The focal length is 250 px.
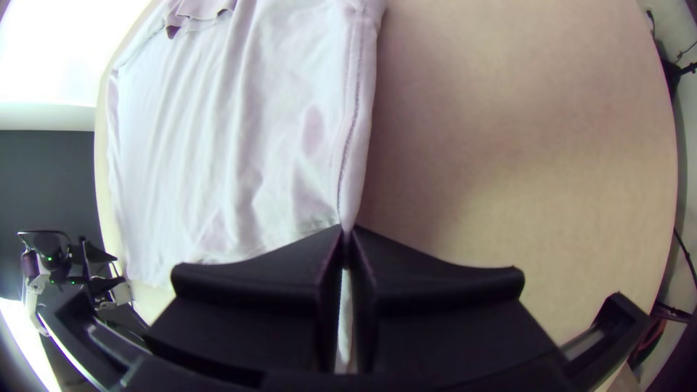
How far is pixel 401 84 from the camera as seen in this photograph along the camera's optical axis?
0.461 ft

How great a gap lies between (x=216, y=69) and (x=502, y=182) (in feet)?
0.824

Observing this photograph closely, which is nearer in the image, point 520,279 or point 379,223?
point 520,279

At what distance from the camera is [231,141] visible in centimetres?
19.1

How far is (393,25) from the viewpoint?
0.459 ft

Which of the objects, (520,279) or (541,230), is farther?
(541,230)

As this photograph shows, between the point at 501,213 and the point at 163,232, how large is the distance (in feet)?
1.200

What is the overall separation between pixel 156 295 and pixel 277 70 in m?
0.440

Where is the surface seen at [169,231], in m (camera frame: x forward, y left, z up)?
(0.250, 0.226, -0.084)

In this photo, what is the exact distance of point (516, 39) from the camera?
11.0 centimetres

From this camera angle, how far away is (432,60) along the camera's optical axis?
132 mm

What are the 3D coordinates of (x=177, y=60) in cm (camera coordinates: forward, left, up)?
(24.0, 21.4, 13.3)

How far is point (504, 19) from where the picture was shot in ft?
0.367

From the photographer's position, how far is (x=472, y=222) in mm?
126

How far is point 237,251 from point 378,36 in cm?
19.1

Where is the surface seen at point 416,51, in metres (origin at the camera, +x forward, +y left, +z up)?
(0.136, -0.042, 0.069)

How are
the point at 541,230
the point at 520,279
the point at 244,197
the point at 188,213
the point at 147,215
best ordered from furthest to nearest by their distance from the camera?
1. the point at 147,215
2. the point at 188,213
3. the point at 244,197
4. the point at 541,230
5. the point at 520,279

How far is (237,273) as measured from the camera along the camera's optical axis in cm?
4.3

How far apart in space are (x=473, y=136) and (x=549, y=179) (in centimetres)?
5.4

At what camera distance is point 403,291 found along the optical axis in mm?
37

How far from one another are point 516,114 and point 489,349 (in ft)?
0.420

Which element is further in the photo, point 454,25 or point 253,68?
point 253,68

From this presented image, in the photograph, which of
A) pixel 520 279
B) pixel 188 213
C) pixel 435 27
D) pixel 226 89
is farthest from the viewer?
pixel 188 213
